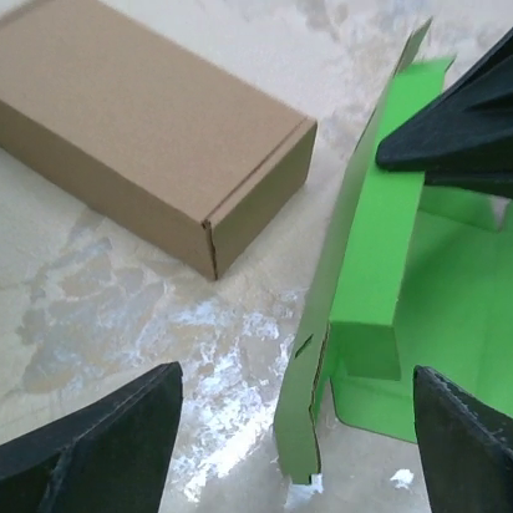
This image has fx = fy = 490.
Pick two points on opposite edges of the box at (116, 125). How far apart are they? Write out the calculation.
Actual size ≈ 10.3 cm
Edges: (75, 195), (167, 40)
Apparent size = √((167 − 75)² + (195 − 40)²) = 180 px
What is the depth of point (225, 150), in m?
0.245
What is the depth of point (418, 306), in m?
0.277
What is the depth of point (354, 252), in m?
0.180
